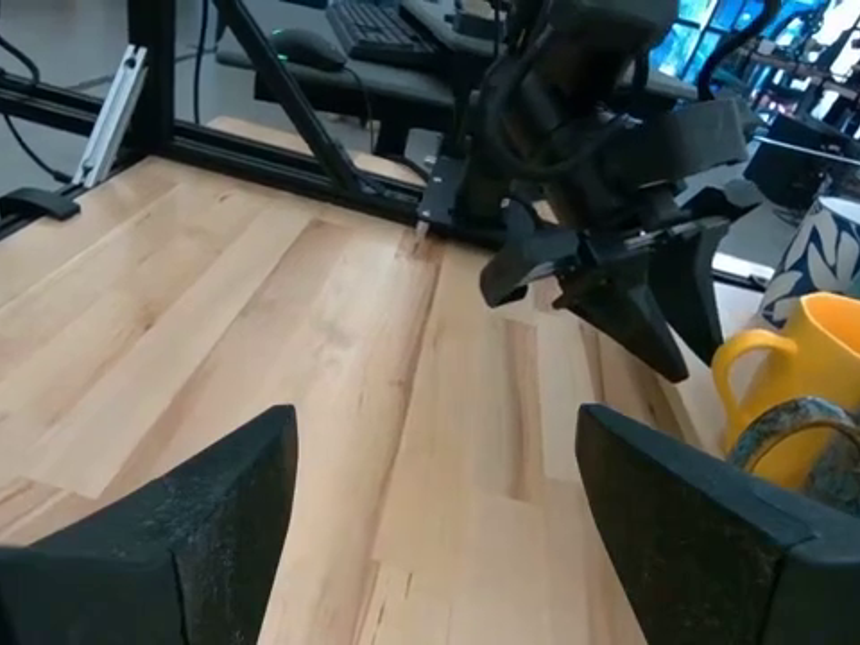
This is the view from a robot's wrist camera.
(1) To approach the orange-yellow mug seen at <837, 346> from its side facing away from the gripper, should you come in from the right or left, in the camera's view?
Solution: Right
(2) Sweeping your eyes across from the left edge, would the orange-yellow mug seen at <837, 346> be seen after or before the midpoint?
Solution: After
